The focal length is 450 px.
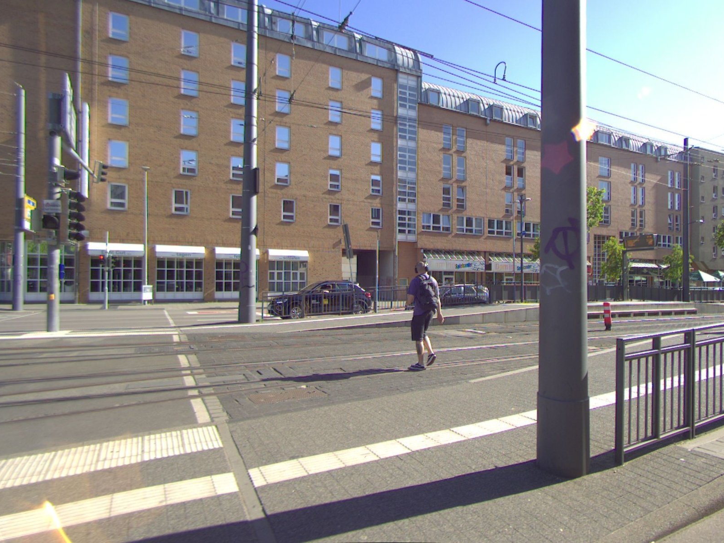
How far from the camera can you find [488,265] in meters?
52.4

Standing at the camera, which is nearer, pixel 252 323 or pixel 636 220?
pixel 252 323

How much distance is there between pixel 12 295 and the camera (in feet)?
97.8

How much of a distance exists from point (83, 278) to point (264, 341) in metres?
25.7

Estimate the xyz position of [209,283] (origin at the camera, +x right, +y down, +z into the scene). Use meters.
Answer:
(-11.06, 0.83, 33.39)

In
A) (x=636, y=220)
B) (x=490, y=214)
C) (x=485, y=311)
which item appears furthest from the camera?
(x=636, y=220)

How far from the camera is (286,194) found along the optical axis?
3584cm

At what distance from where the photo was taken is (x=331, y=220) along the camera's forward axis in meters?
37.5

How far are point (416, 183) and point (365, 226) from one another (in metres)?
6.61

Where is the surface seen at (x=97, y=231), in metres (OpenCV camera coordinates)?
(-17.33, -2.54, 30.57)

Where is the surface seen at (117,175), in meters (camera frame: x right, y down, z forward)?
(-16.30, -6.18, 31.15)

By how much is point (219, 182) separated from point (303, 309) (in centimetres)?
2100

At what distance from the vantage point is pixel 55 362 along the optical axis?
7.70 meters

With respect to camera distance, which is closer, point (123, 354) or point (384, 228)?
point (123, 354)

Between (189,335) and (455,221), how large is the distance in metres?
35.1

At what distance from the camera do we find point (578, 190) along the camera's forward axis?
3.21m

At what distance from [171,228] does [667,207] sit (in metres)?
59.5

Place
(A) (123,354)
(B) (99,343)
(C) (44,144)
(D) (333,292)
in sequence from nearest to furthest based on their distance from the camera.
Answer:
(A) (123,354)
(B) (99,343)
(D) (333,292)
(C) (44,144)

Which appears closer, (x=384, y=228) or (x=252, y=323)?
(x=252, y=323)

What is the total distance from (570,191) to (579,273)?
1.92 feet

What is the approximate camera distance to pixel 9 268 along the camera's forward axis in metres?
29.8

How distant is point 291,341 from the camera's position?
10.2 meters

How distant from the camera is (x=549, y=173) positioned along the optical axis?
321 cm
